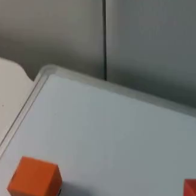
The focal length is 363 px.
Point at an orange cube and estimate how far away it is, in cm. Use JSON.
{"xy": [34, 182], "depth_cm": 47.2}
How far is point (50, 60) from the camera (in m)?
0.67
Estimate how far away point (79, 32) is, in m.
0.58
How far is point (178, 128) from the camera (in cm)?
58.9
